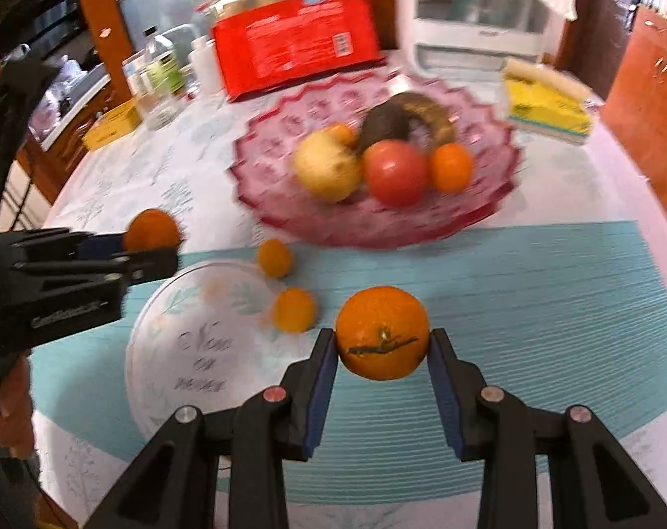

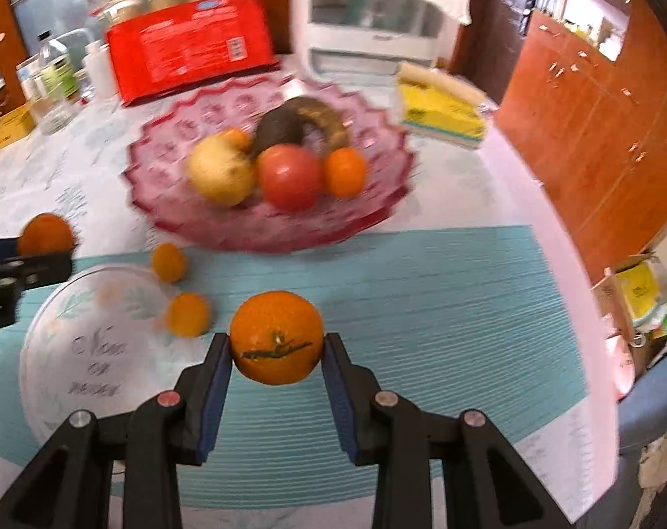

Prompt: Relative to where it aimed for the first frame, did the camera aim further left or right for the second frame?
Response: right

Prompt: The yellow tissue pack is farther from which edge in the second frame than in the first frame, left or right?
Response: right

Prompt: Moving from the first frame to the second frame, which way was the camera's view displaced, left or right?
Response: right

